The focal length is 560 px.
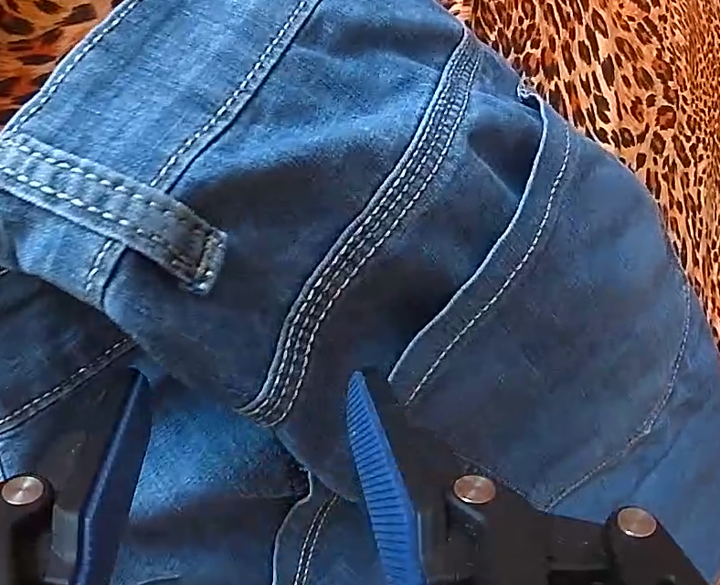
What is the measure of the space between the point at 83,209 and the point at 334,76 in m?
0.074

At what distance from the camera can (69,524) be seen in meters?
0.066

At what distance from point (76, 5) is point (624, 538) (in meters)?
0.203

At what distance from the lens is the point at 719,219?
422 millimetres

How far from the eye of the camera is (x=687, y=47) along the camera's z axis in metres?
0.401

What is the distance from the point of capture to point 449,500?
0.080 metres

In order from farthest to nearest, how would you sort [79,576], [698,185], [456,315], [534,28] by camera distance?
[698,185] > [534,28] > [456,315] > [79,576]

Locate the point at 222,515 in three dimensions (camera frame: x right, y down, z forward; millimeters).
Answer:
(-39, 69, 159)

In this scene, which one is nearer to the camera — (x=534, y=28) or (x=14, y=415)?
(x=14, y=415)

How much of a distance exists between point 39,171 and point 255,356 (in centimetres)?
6.7

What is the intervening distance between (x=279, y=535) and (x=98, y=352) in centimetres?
8.5

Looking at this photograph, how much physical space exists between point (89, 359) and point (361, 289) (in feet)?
0.243

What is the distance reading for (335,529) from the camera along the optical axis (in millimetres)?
178

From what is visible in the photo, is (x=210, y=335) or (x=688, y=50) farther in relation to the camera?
(x=688, y=50)

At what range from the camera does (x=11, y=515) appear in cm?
6.3

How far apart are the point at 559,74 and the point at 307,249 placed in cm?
23.1

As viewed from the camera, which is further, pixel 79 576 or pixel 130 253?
pixel 130 253

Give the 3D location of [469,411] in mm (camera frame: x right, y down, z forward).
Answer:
(36, 39, 180)

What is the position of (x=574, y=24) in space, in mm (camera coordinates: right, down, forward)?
(140, -159, 305)

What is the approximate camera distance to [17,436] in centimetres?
12.7

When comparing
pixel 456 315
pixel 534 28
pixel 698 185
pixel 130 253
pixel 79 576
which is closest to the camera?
pixel 79 576

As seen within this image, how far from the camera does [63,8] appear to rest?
5.90 inches

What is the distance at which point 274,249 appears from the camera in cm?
13.3
